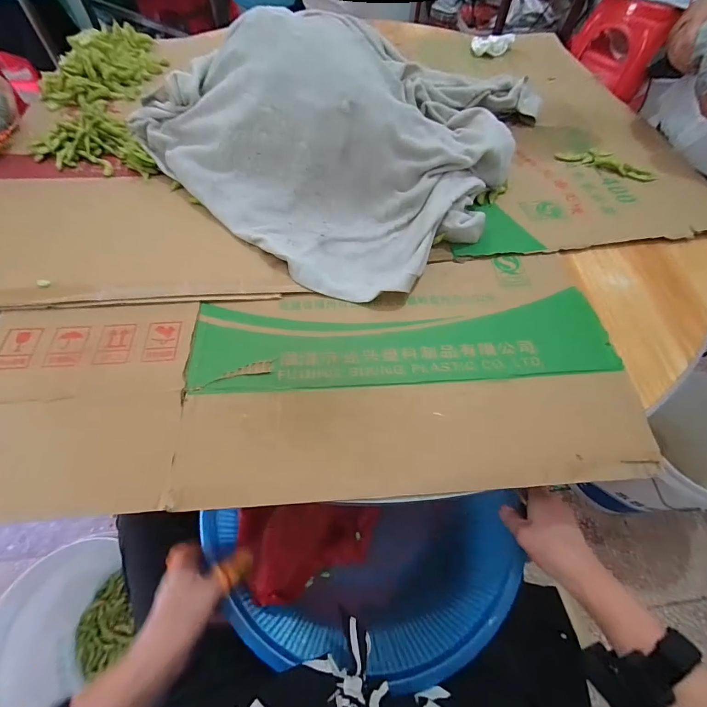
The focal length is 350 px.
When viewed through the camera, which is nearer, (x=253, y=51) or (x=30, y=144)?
(x=253, y=51)

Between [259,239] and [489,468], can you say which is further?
[259,239]

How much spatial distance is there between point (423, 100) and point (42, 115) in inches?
27.80

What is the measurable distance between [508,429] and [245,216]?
17.25 inches

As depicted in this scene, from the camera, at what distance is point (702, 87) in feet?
1.87

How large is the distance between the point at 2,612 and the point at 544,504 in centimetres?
86.7

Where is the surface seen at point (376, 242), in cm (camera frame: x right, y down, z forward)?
(3.2, -15.8, 50.3)

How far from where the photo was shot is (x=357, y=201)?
20.13 inches

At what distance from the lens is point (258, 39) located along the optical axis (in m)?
0.46

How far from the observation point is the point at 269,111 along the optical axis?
1.515ft

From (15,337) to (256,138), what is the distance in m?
0.38

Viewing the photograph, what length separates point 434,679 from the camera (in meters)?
0.37

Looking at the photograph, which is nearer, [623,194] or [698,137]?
[623,194]

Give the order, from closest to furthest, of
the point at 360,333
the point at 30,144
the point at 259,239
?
1. the point at 360,333
2. the point at 259,239
3. the point at 30,144

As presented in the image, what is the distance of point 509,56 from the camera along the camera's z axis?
83.3cm

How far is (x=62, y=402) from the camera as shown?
0.37 metres

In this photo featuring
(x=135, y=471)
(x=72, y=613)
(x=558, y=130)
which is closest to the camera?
(x=135, y=471)

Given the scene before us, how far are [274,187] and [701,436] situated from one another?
50.47 inches

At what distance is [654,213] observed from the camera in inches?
22.33

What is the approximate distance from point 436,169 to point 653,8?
6.084ft

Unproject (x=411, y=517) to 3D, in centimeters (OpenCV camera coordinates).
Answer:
(9.3, 26.2, 56.7)

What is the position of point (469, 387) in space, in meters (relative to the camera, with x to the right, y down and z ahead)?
(0.126, 0.037, 0.387)

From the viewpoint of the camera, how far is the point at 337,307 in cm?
45.0
